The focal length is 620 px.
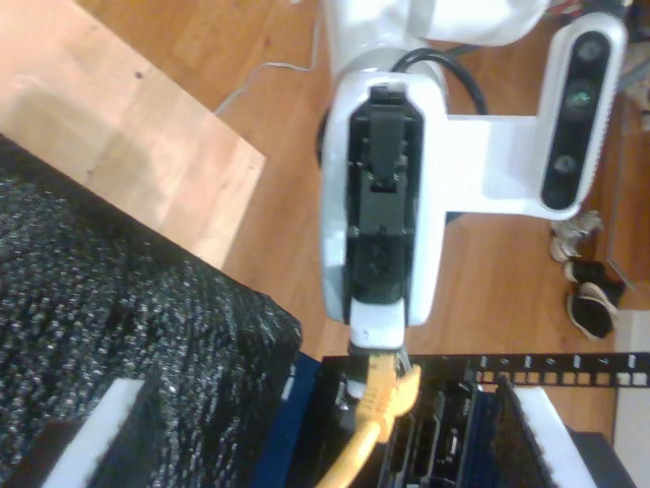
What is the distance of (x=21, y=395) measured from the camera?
45.5cm

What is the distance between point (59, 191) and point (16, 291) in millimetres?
83

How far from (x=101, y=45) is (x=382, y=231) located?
19.20 inches

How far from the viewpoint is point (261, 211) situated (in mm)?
1747

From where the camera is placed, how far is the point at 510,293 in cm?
265.8

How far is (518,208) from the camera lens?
0.35 metres

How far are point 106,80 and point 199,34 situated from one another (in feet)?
3.56

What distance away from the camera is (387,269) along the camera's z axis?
322 millimetres

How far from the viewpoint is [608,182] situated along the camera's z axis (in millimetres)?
3280

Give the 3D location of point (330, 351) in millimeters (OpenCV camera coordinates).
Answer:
(-5, 334, 1879)

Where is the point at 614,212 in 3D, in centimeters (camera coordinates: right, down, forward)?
(143.5, -14.4, 316.6)

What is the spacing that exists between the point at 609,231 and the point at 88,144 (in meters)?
3.00

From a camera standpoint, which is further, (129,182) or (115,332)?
(129,182)

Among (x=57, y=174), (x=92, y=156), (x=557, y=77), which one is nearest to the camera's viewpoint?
(x=557, y=77)

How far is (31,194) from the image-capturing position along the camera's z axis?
0.47 m

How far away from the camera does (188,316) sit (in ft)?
1.81

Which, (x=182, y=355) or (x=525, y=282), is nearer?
(x=182, y=355)

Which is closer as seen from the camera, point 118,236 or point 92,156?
point 118,236

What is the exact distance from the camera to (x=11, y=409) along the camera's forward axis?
0.45m

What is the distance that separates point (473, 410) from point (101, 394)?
0.32 metres

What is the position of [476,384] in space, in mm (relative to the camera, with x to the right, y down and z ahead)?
(133, 133, 574)

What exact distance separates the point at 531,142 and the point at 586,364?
256 mm

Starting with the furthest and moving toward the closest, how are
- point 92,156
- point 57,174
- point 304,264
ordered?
point 304,264 > point 92,156 > point 57,174
